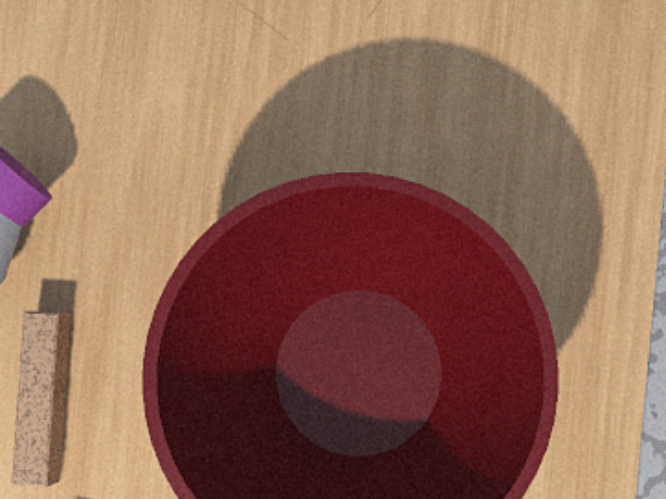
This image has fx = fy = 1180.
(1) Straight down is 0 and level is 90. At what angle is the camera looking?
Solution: 5°
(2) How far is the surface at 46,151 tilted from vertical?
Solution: 90°
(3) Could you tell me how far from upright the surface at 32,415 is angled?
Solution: 90°
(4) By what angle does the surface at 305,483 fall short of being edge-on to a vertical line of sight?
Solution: 33°
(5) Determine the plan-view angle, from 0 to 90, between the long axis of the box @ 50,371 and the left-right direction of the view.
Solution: 87°
